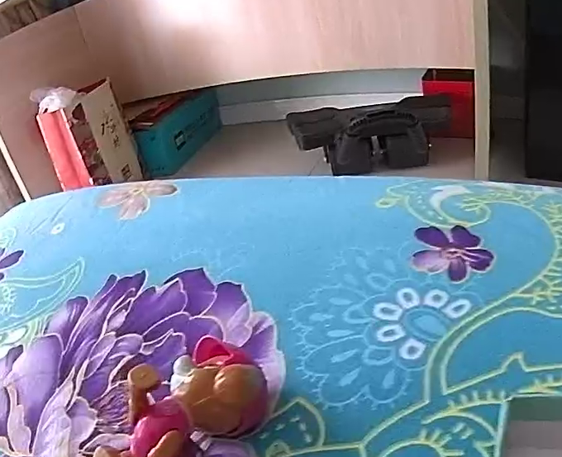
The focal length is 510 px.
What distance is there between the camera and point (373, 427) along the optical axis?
18.7 cm

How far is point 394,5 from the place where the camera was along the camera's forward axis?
1.194m

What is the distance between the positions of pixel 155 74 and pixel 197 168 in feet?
1.156

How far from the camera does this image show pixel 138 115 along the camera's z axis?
151.4cm

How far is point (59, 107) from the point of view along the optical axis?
122.7 cm

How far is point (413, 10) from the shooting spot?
118.3 cm

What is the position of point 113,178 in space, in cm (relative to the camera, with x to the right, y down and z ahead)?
(-47.2, -15.8, 138.9)

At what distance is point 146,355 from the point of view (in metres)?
0.255

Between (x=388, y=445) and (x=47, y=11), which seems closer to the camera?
(x=388, y=445)

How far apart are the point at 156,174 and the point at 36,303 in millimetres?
1261

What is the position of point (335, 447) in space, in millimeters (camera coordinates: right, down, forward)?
(20, 85, 184)

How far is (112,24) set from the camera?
148.2cm

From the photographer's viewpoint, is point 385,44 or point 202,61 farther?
point 202,61

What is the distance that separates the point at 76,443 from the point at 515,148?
128.7 centimetres

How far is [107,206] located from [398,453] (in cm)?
32.7

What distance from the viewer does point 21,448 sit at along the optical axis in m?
0.221

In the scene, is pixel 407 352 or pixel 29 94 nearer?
pixel 407 352
